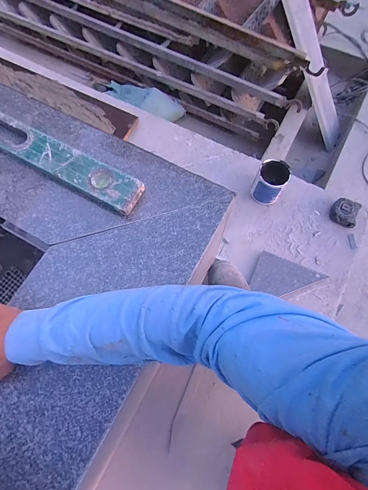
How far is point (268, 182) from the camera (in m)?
0.821
